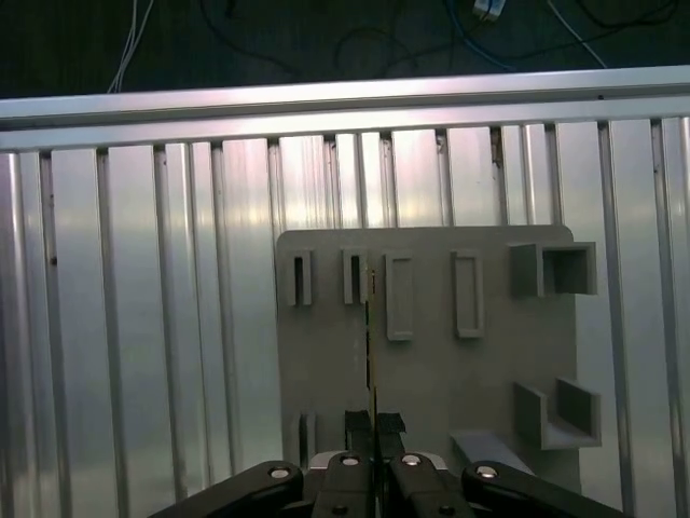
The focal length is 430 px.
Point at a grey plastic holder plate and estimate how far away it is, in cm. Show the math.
Location: (460, 340)
Endpoints: (278, 333), (575, 358)
Span in pixels = sqrt((575 - 278)**2 + (358 - 333)**2) = 298 px
Actual span ~ 20.7 cm
Distance = focal length * actual span / span in pixels = 430 * 20.7 / 298 = 29.9 cm
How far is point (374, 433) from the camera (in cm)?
13.9
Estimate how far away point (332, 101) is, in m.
0.30
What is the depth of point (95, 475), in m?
0.29
